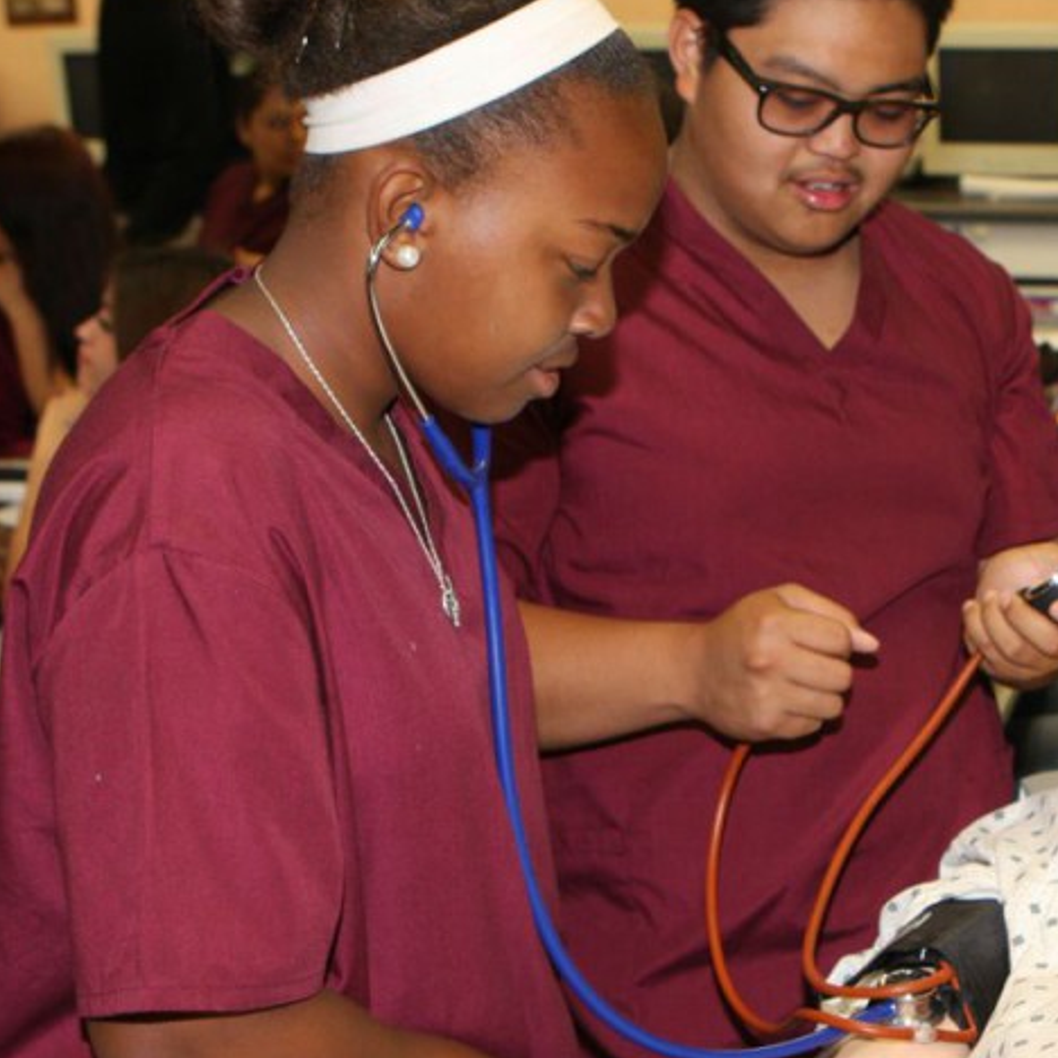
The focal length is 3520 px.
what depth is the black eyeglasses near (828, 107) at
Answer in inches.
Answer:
The z-distance from the camera to the black eyeglasses near (828, 107) is 84.0 inches.
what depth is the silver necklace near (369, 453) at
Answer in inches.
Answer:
The z-distance from the camera to the silver necklace near (369, 453) is 72.0 inches.
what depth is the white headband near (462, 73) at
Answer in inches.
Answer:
The z-distance from the camera to the white headband near (462, 73) is 68.9 inches.
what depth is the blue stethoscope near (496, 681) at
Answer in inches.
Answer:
The z-distance from the camera to the blue stethoscope near (496, 681) is 73.9 inches.
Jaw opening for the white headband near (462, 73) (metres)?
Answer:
Measured across, the white headband near (462, 73) comes to 0.036 metres.
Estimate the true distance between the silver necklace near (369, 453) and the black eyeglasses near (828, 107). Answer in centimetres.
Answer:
The Euclidean distance from the silver necklace near (369, 453) to the black eyeglasses near (828, 107) measures 44.2 centimetres.
